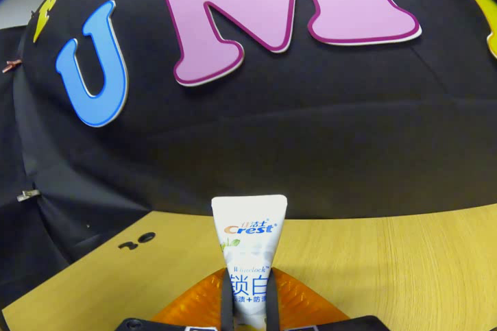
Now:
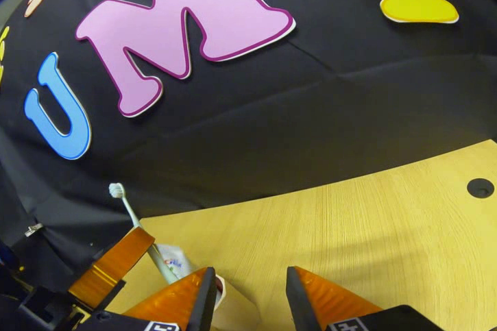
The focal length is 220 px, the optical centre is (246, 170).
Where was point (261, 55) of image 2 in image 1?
[377, 52]
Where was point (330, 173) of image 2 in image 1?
[399, 205]
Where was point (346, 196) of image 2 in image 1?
[413, 233]
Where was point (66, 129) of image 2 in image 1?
[96, 89]
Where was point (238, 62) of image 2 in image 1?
[350, 51]
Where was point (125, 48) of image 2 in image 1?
[206, 3]
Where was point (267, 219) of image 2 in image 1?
[320, 246]
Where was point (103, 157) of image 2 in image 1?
[131, 131]
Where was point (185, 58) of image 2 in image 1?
[286, 30]
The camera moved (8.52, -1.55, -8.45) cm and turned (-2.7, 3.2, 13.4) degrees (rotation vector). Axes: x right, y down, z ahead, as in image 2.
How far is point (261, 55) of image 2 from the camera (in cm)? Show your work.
Same point in image 1: (377, 52)
Lens distortion: too large to triangulate
Depth ≈ 28.1 cm
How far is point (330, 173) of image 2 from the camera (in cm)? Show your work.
Same point in image 1: (399, 205)
Lens distortion: too large to triangulate
Depth ≈ 40.4 cm
